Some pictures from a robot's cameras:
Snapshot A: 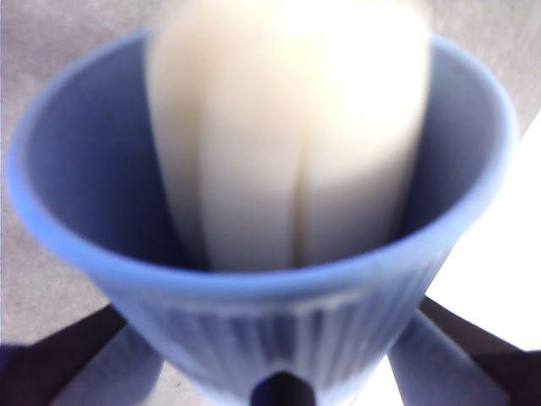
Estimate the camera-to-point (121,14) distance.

15.1cm

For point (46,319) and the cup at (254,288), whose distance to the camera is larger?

Point (46,319)

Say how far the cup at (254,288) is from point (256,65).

8.8cm

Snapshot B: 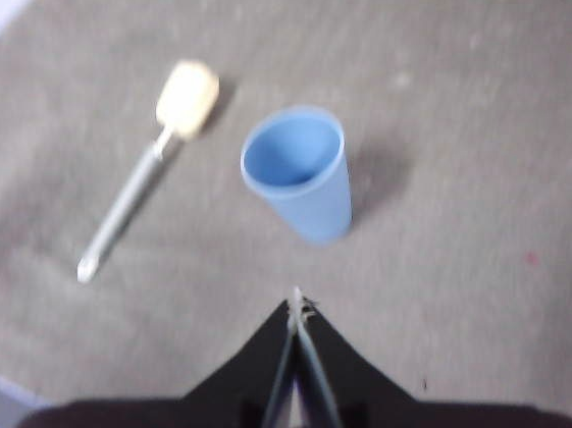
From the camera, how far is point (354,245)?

41.2cm

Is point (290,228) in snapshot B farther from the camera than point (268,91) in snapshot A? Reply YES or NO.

YES

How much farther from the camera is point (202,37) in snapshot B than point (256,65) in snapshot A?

51.6cm

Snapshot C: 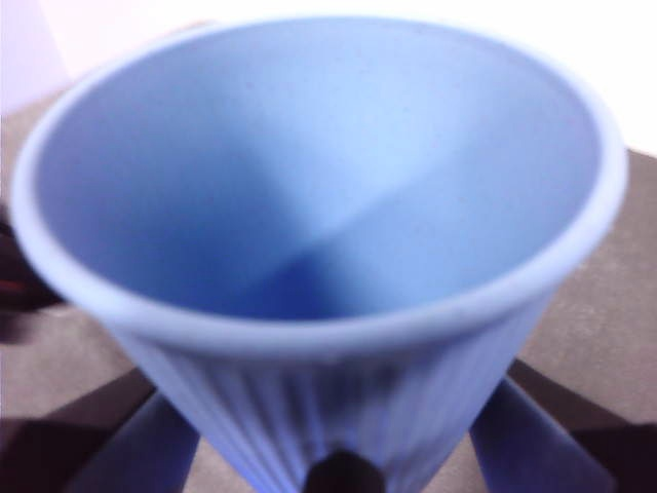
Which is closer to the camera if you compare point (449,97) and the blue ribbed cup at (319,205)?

Point (449,97)

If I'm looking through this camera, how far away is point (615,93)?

63.7cm

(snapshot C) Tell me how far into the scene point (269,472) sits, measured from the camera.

6.5cm

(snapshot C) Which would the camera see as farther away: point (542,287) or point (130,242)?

Point (130,242)

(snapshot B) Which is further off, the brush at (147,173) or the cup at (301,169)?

The brush

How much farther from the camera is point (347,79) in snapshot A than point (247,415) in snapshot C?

5.6cm

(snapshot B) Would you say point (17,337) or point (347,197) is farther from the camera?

Point (17,337)

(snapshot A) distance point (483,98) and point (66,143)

8.1cm

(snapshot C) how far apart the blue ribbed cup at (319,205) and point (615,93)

67.3cm

